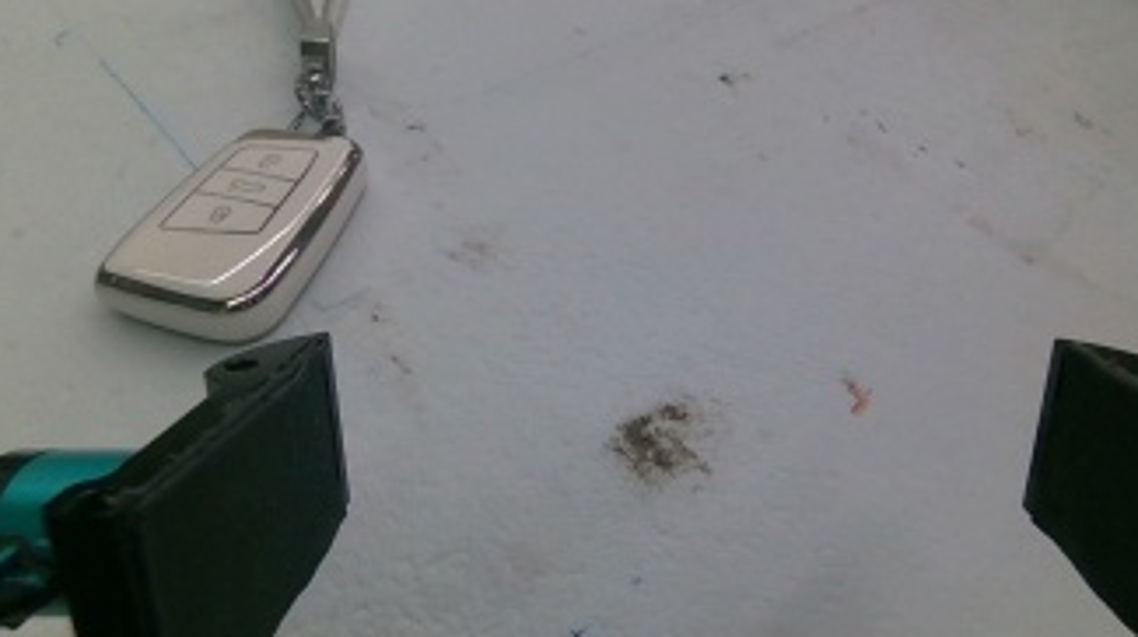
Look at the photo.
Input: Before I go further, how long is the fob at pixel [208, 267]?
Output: 67mm end to end.
